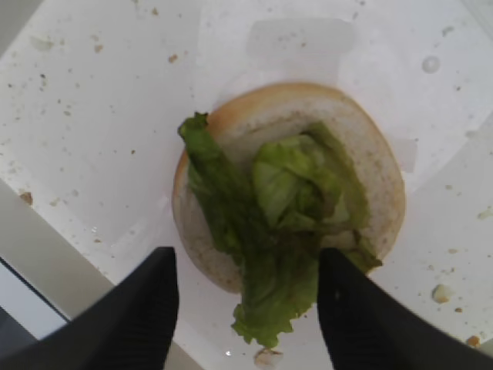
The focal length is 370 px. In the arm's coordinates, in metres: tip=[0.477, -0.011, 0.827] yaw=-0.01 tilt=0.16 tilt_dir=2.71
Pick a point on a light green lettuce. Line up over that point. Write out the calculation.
Light green lettuce: at (285, 223)
Spot straight below the gripper: (251, 263)
Gap right in the picture: about 0.011 m
Gap up in the picture: about 0.012 m
Picture right, in the arm's axes = (cos(yaw), sin(yaw)) = (cos(-0.01), sin(-0.01)) = (1.000, -0.010)
Picture up, in the arm's axes = (-sin(yaw), cos(yaw)) = (0.010, 1.000)
Move = gap right * picture right + gap up * picture up = 0.011 * (1.000, -0.010) + 0.012 * (0.010, 1.000) = (0.011, 0.012) m
Target = tip + move = (0.477, -0.011) + (0.011, 0.012) = (0.488, 0.001) m
Distance to move = sqrt(0.011^2 + 0.012^2) = 0.016 m
Already lined up (within 0.02 m)? 0.016 < 0.02, so yes
